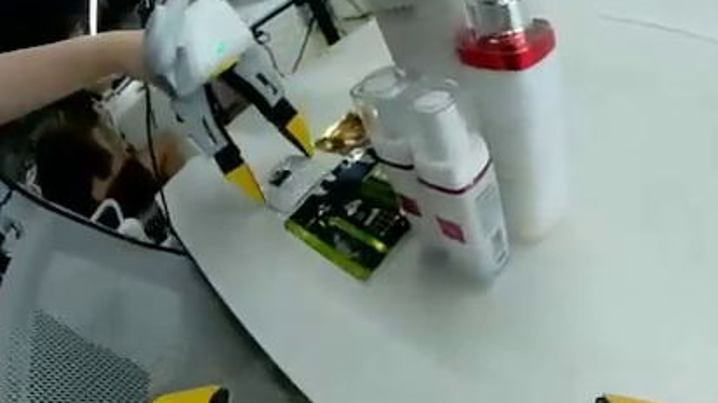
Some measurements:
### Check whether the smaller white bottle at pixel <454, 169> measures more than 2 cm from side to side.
yes

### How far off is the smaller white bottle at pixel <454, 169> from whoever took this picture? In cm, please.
about 14.8 cm

